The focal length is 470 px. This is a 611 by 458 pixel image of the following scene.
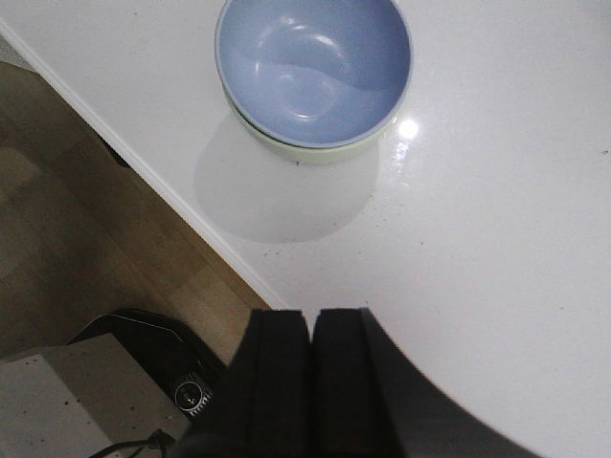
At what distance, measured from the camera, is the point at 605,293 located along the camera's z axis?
1.125 feet

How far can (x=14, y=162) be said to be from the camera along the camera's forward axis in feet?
4.034

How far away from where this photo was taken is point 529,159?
37.7 centimetres

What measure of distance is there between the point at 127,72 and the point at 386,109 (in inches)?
8.82

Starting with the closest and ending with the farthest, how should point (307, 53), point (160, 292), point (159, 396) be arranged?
point (307, 53) < point (159, 396) < point (160, 292)

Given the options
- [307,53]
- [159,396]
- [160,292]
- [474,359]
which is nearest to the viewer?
[474,359]

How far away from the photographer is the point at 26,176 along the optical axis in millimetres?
1217

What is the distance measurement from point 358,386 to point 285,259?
26.2 cm

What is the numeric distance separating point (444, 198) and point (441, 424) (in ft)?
1.008

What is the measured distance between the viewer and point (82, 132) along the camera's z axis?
4.126 ft

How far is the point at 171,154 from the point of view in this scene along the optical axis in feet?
1.232

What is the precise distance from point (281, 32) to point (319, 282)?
7.76 inches

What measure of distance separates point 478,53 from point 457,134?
85mm

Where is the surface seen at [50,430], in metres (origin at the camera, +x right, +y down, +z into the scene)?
(-0.337, 0.267, 0.633)

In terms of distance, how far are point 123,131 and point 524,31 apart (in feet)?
1.172

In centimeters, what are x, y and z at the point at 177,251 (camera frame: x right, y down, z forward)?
(-31.5, 5.6, 116.2)

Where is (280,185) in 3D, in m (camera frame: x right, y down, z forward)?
(-0.020, -0.034, 0.368)

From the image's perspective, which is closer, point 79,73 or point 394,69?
point 394,69

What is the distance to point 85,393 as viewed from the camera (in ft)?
2.312

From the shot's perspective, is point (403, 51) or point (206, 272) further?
point (206, 272)

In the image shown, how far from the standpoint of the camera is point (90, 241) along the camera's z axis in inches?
45.94

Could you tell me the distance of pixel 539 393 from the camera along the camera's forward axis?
321 millimetres

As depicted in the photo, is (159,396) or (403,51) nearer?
(403,51)
